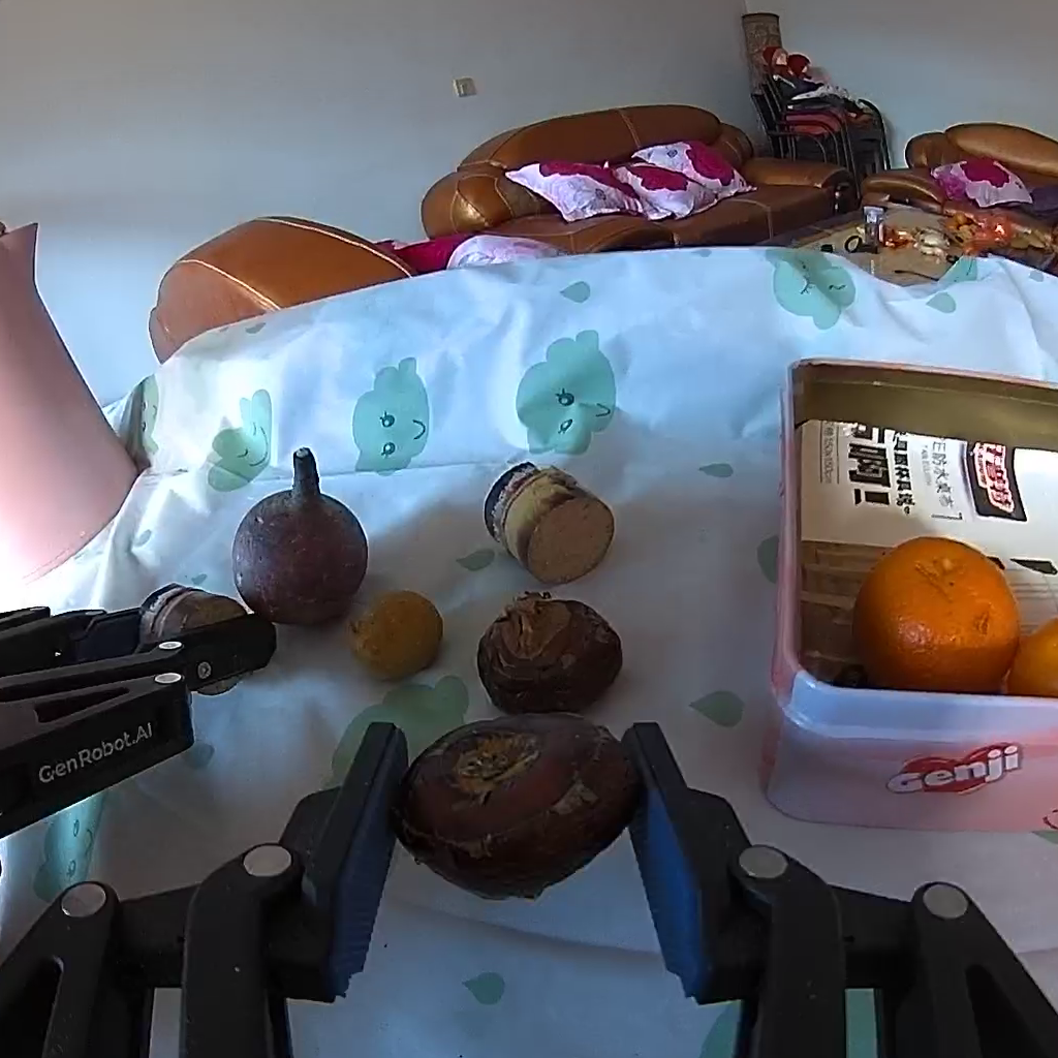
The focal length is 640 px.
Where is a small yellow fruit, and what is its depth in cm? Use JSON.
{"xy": [396, 632], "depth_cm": 18.8}
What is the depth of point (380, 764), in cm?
10.1
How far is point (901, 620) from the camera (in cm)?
13.1
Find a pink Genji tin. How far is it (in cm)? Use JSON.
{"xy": [1019, 765], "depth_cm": 9.6}
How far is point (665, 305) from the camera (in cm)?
25.4
